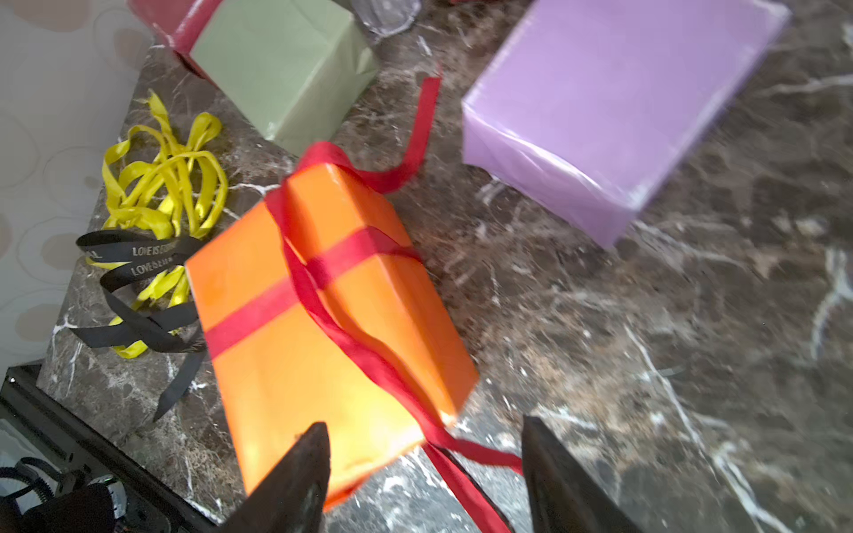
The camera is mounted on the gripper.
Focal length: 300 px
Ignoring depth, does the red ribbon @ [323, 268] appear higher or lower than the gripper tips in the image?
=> higher
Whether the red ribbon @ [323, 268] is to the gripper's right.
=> no
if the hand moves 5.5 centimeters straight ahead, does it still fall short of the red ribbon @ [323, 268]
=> yes
